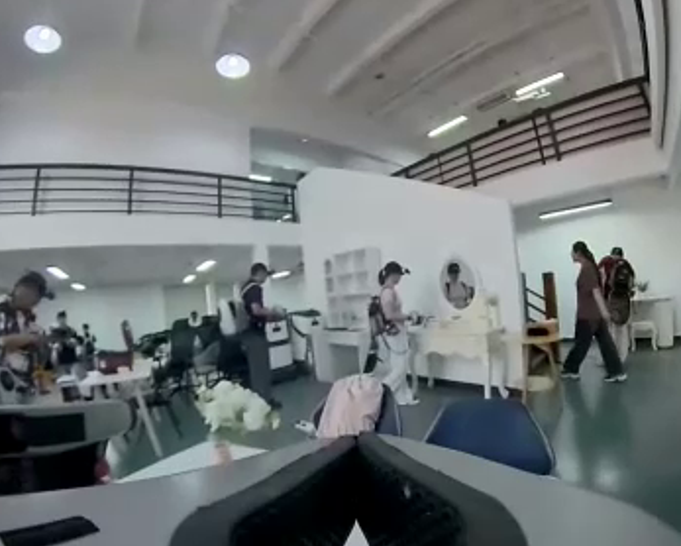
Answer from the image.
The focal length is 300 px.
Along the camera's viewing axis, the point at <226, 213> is 16.2 feet out.
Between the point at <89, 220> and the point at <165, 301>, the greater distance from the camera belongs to the point at <165, 301>.
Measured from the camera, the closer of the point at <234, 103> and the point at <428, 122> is the point at <234, 103>.
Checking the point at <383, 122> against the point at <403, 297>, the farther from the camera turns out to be the point at <383, 122>.
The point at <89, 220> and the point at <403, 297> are 15.1 feet apart.
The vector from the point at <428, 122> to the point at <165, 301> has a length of 25.8 feet.
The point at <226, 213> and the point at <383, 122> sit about 15.7 feet from each other.
